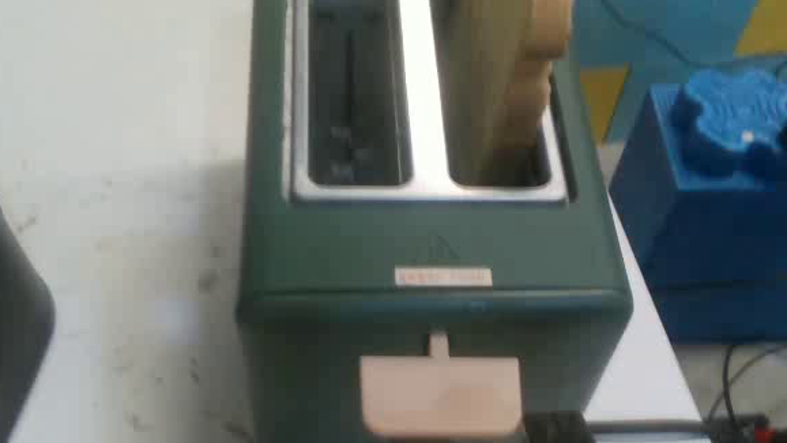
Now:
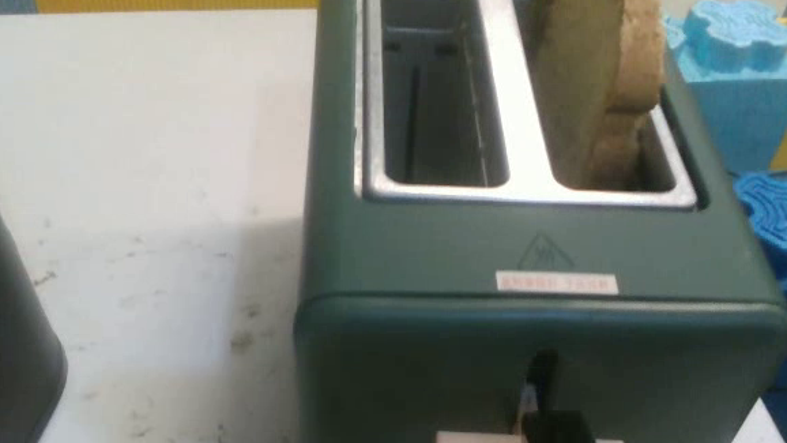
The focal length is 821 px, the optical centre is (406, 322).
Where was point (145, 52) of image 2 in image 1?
out of view
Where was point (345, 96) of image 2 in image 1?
[274, 101]
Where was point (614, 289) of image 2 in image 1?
[489, 281]
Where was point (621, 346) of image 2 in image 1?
[496, 325]
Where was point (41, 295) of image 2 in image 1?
[26, 244]
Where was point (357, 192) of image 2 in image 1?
[284, 195]
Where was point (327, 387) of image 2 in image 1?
[265, 360]
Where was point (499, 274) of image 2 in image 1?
[397, 270]
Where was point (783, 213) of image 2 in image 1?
[732, 113]
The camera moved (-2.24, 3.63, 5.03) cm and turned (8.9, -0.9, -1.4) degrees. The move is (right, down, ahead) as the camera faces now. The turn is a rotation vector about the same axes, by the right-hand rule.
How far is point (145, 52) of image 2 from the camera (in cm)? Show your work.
Match in image 1: out of view, so can't triangulate
Estimated depth ≈ 58.3 cm
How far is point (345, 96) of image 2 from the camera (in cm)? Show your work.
Match in image 1: (274, 101)
Lens distortion: small
Without the rotation = (274, 101) rotated by (-8.9, 0.9, 1.4) degrees = (295, 231)
Disparity in y = 231 − 96 = 135 px
Pixels from centre = 231 − 322 = -91 px
Depth = (focal length × move down − pixels from centre × move ahead) ÷ disparity = (821 × 3.63 − (-91) × 5.03) ÷ 135 = (2980.23 − (-457.73)) ÷ 135 = 3437.96 ÷ 135 = 25.5 cm
